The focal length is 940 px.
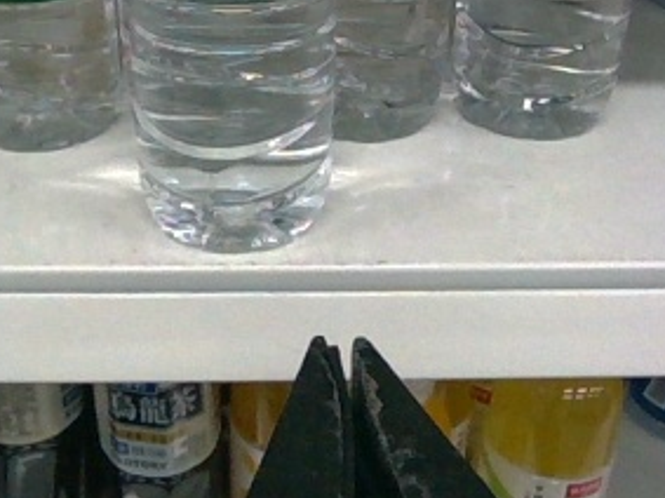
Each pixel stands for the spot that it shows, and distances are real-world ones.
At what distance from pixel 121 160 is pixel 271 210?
0.078m

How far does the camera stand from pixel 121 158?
0.345m

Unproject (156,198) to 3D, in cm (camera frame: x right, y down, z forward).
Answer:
(-5.7, -1.6, 29.9)

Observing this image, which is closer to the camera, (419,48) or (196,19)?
(196,19)

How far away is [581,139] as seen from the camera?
0.371 metres

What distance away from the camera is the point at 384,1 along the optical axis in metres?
0.327

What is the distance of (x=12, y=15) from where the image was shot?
310 mm

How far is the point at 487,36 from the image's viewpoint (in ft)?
1.162

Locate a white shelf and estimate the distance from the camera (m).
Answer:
(231,330), 0.291 m

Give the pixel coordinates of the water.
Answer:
[231,22]

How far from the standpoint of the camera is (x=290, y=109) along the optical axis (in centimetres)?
28.0

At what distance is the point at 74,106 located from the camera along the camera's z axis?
34.2cm

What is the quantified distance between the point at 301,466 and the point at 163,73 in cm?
20.5

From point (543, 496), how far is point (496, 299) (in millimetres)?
228

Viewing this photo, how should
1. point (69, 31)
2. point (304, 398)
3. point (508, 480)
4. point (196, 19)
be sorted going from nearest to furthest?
point (304, 398)
point (196, 19)
point (69, 31)
point (508, 480)

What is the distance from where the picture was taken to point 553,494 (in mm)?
489

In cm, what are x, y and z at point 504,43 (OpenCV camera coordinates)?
(6.4, -7.7, 35.2)

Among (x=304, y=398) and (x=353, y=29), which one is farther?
(x=353, y=29)

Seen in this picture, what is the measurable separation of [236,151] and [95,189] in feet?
0.229
